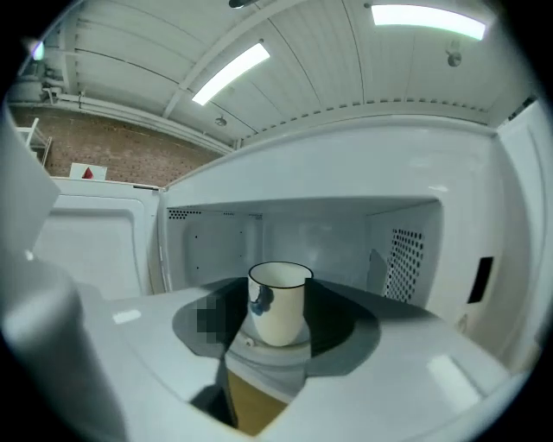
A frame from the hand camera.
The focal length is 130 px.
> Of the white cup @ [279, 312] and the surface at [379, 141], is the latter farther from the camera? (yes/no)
no
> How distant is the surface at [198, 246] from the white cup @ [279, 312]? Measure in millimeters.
about 202 mm
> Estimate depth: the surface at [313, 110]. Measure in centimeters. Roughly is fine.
about 186 cm
